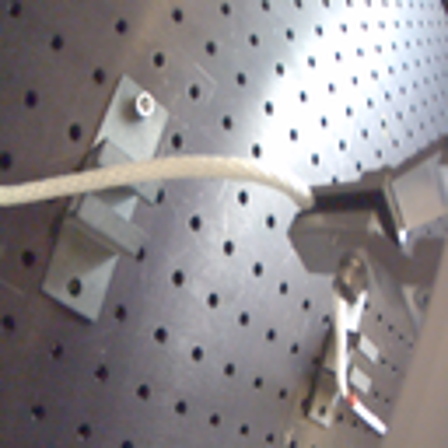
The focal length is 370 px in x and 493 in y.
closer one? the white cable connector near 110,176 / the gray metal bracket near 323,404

white cable connector

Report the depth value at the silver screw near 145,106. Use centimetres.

17.2

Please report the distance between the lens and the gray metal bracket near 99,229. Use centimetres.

13.7

